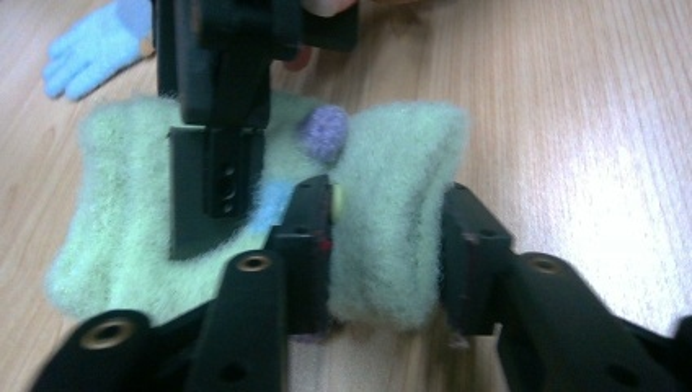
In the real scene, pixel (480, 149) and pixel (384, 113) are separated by 4 centimetres, point to point.
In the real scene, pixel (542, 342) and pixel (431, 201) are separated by 4 centimetres, point to point.
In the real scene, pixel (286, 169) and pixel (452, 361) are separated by 7 centimetres, point to point.
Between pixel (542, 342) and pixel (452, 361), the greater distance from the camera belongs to pixel (452, 361).
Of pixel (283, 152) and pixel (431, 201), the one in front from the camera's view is pixel (431, 201).
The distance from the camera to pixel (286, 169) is 11 centimetres.
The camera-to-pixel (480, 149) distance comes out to 12 centimetres.
